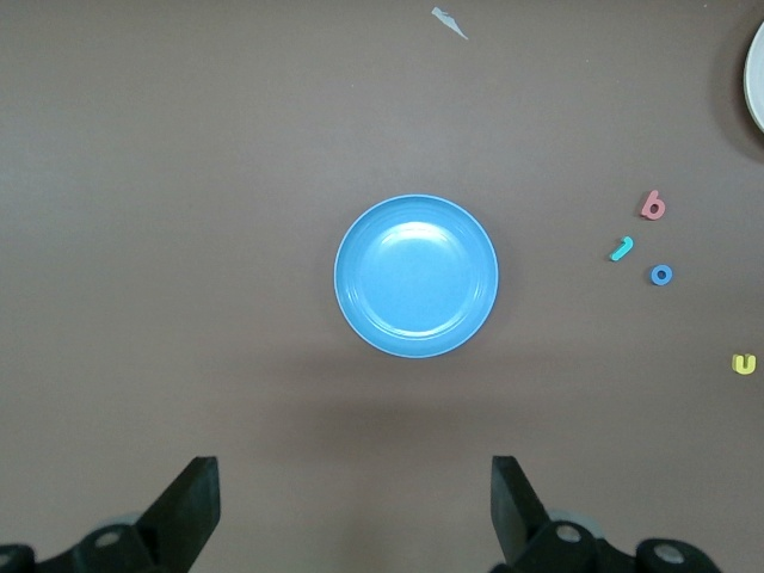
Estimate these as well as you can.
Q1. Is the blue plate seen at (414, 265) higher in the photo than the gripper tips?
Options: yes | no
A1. yes

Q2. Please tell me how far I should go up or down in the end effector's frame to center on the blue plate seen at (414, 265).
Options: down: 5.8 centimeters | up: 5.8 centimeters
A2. up: 5.8 centimeters

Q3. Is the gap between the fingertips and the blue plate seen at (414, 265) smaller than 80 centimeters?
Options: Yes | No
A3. Yes

